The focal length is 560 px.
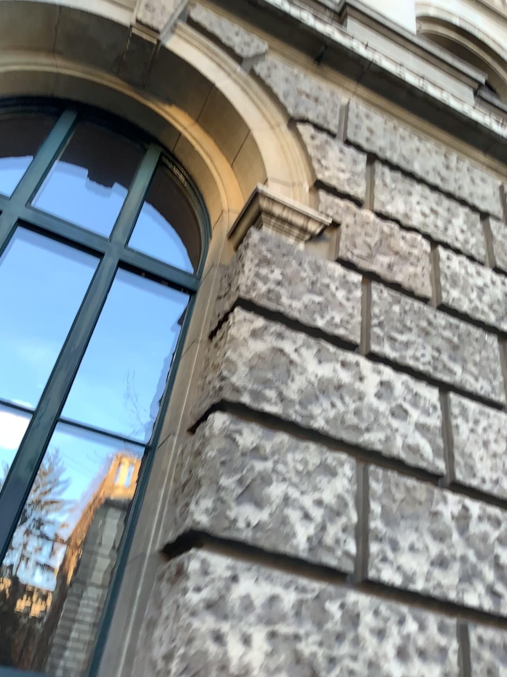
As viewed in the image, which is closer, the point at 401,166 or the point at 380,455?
the point at 380,455

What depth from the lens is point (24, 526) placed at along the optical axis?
87.0 inches

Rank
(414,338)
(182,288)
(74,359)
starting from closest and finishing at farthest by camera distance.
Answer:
1. (74,359)
2. (414,338)
3. (182,288)

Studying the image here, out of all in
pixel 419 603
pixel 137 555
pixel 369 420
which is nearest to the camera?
pixel 419 603

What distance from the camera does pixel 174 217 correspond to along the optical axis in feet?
14.6

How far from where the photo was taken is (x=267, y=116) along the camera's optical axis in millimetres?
3332

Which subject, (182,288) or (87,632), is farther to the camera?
(182,288)

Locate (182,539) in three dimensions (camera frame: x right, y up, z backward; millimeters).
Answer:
(-244, -720, -1945)

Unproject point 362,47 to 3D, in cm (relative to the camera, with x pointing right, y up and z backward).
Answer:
(75, 195, -385)

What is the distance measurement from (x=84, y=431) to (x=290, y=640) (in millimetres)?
1239

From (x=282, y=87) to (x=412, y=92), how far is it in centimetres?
108

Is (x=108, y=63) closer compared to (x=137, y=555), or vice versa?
(x=137, y=555)

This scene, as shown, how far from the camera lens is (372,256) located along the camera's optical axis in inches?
118

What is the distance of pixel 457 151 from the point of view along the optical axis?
4008 mm

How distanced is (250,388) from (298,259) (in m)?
0.80

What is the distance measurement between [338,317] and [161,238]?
261cm

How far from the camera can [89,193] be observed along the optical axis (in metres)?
4.51

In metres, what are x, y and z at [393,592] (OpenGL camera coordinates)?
(0.52, -0.95, -2.06)

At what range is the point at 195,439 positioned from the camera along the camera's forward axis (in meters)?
2.13

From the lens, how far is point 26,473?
89.9 inches

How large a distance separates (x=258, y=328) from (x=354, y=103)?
2174mm

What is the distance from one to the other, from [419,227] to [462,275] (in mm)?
372

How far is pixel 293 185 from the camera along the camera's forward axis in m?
3.12
